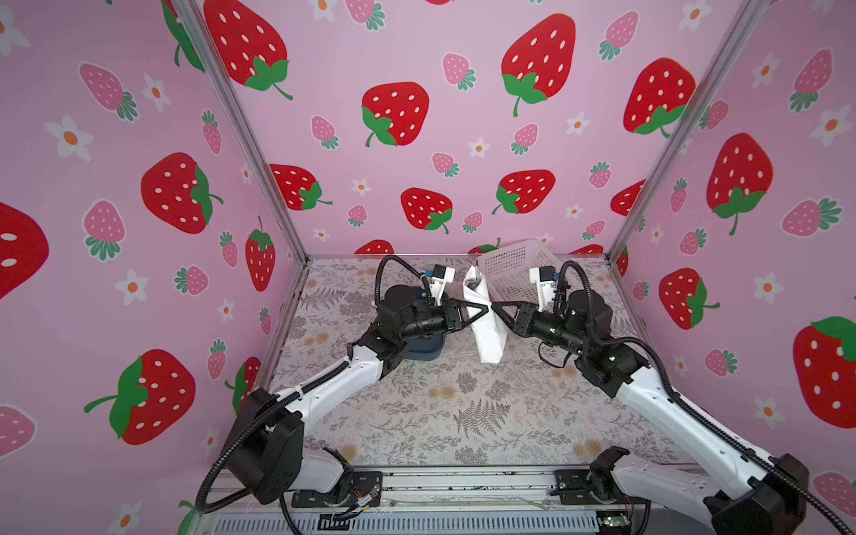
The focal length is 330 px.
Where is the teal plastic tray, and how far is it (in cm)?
(428, 349), 91.4 cm
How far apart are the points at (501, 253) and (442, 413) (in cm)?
56.4
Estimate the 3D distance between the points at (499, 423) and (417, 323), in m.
0.396
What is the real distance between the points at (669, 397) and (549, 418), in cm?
42.7
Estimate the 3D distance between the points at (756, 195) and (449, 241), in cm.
83.8
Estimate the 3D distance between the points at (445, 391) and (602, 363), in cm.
48.5
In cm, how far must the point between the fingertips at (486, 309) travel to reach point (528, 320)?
11.2
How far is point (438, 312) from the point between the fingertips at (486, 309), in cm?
11.2
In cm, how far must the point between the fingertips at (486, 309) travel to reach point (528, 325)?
11.3
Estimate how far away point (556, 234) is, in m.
1.218
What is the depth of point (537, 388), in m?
0.913
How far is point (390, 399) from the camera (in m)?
0.898
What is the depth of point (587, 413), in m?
0.871
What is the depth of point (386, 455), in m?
0.807
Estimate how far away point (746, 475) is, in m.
0.401
